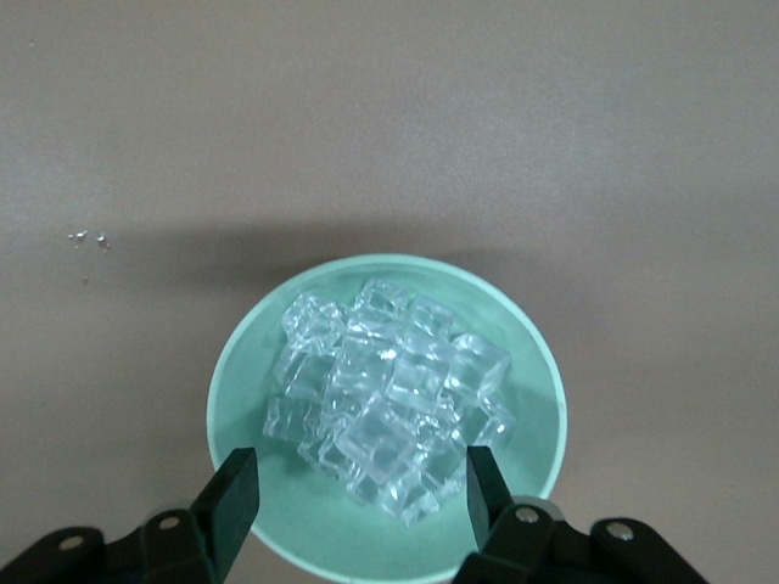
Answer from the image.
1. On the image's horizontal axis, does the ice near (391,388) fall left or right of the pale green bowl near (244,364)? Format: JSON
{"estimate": "right"}
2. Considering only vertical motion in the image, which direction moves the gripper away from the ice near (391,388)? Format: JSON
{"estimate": "down"}
